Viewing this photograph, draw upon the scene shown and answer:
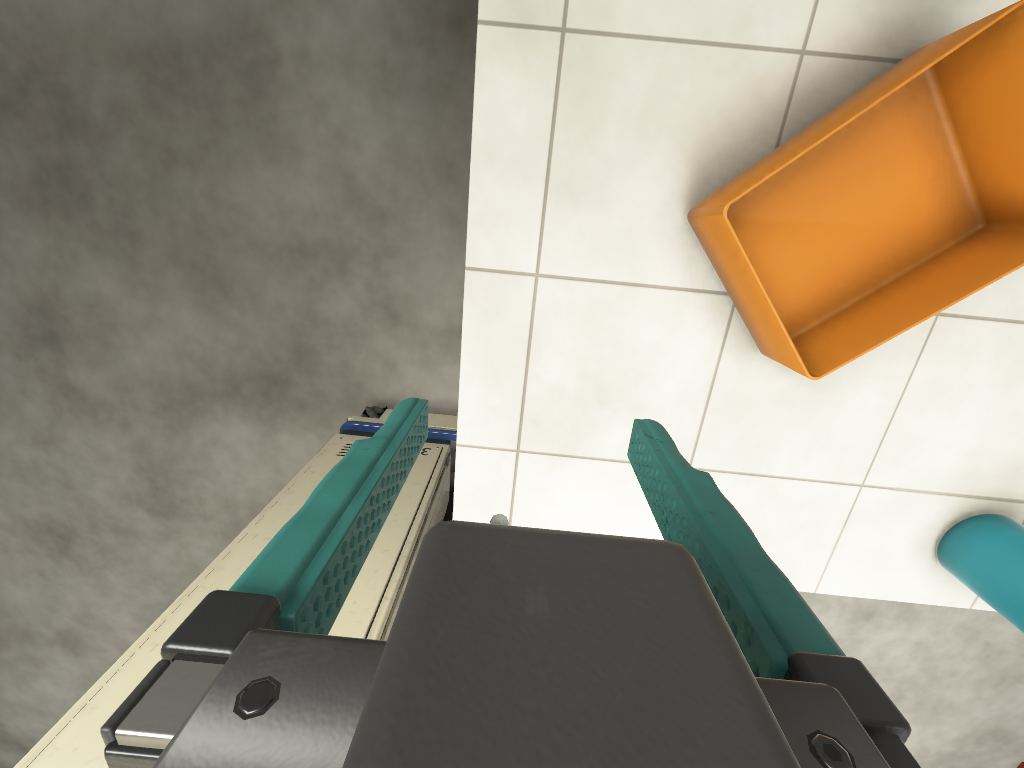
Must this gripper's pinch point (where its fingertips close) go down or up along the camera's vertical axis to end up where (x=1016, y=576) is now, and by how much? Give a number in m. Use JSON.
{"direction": "down", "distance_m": 0.198}

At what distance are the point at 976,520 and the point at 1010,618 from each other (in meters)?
0.110

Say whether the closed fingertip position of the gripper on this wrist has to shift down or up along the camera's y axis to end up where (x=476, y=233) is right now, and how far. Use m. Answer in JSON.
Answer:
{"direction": "up", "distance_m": 0.179}

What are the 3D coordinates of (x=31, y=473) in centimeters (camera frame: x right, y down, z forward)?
(-139.4, 26.0, 121.0)

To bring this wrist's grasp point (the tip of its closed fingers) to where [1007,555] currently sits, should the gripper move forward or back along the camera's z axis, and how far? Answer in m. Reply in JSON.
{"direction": "forward", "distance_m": 0.315}

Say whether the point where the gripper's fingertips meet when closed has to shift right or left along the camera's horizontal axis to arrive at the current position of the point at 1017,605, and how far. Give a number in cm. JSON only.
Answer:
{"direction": "right", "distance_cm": 55.2}

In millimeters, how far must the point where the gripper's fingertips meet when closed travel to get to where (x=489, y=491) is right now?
410

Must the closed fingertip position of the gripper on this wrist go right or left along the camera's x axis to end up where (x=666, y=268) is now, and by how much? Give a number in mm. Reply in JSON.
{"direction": "right", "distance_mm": 160}

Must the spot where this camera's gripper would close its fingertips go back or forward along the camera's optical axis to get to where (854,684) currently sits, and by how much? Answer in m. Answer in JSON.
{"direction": "back", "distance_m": 0.102}

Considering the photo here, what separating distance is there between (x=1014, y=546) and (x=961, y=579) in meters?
0.074

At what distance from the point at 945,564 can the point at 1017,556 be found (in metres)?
0.080

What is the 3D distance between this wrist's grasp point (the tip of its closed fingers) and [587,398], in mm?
348

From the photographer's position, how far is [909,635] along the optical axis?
50.56 inches

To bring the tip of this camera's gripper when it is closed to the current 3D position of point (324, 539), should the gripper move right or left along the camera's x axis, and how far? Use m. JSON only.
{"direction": "left", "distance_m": 0.046}

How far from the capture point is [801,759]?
48 millimetres

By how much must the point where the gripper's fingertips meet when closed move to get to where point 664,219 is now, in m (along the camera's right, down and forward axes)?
(0.152, -0.189, 0.266)

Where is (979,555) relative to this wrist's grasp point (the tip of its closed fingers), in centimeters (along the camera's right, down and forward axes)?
(55.8, 19.0, 33.6)

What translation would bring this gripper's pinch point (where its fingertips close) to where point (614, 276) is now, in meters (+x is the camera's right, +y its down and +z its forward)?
(0.105, -0.135, 0.288)

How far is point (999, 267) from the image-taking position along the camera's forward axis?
14.34 inches

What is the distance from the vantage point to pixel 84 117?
35.02 inches
